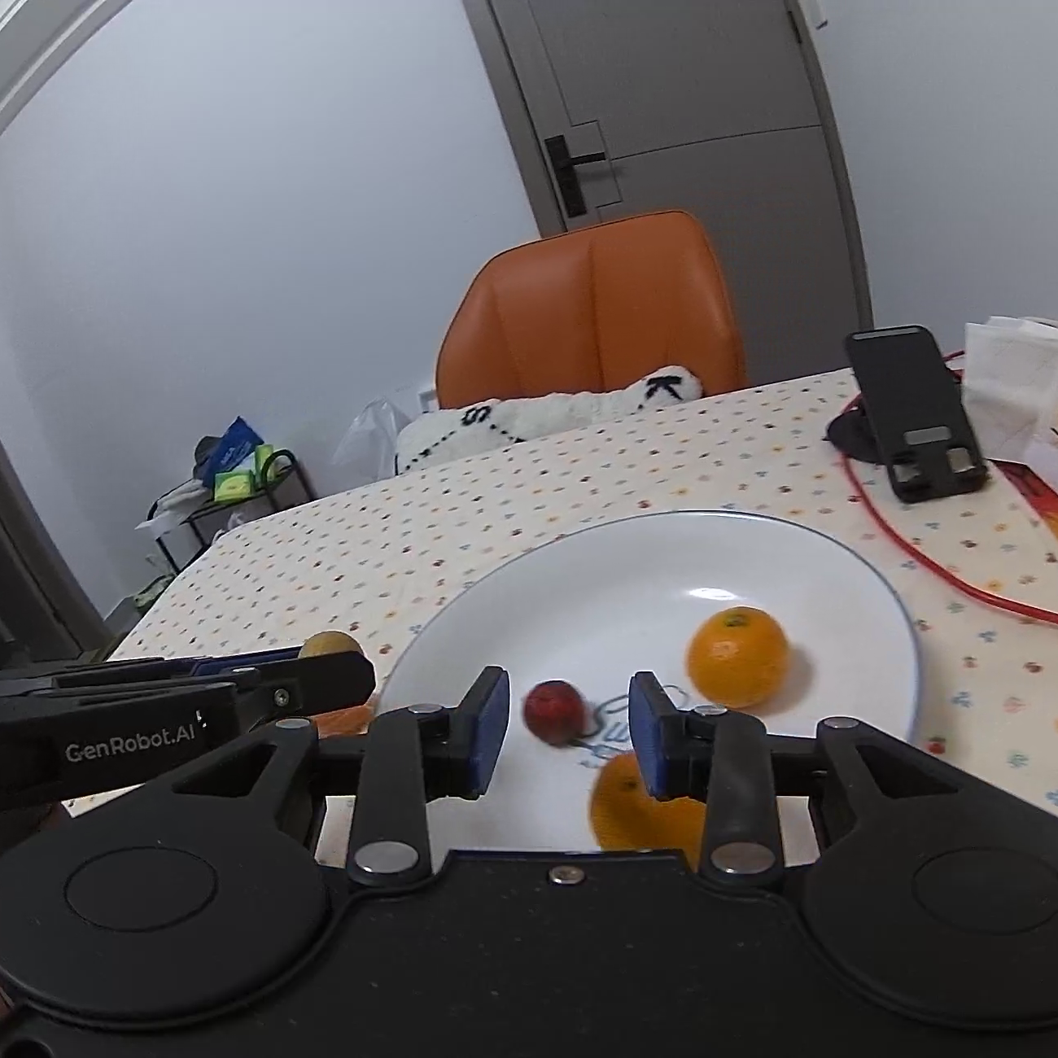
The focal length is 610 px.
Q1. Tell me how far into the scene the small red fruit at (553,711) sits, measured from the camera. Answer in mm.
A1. I'd estimate 227 mm.

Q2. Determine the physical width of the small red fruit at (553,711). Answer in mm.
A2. My estimate is 24 mm.

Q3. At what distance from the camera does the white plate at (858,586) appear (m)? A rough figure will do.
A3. Roughly 0.21 m from the viewpoint.

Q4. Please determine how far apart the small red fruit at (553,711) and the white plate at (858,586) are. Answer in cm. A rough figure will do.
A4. That's roughly 13 cm.

